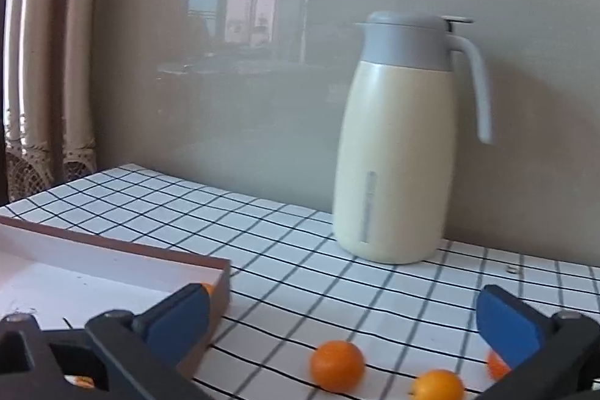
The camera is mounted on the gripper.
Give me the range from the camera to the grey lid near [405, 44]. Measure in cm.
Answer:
45.4 cm
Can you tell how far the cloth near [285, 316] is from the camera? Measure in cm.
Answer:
40.0 cm
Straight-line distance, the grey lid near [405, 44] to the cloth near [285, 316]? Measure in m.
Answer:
0.293 m
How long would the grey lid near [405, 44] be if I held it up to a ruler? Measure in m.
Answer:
0.089 m
